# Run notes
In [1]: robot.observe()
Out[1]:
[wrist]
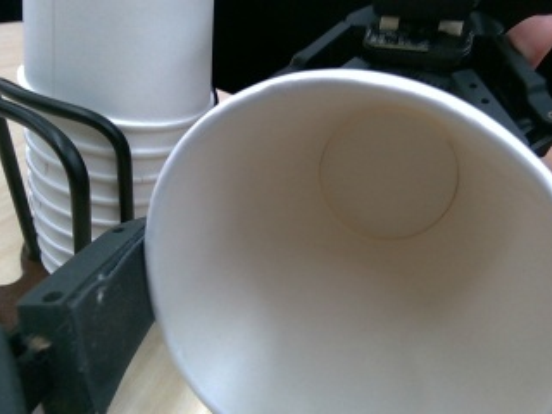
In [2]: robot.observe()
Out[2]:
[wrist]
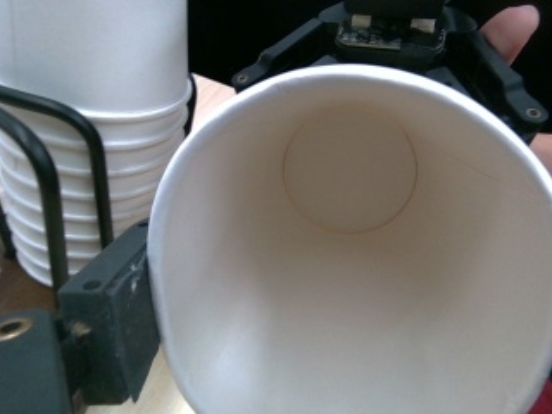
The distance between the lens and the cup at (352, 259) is 5.5 inches.
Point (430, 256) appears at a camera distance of 4.3 inches.
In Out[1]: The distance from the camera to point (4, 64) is 17.6 inches.
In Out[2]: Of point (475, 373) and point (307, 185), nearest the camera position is point (475, 373).
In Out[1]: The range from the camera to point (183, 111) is 7.0 inches.
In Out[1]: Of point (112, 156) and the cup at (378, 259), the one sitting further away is point (112, 156).
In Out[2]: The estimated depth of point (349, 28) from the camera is 7.0 inches.
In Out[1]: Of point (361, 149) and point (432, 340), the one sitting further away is point (361, 149).
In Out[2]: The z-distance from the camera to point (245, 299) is 4.1 inches.
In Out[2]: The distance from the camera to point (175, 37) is 6.5 inches.
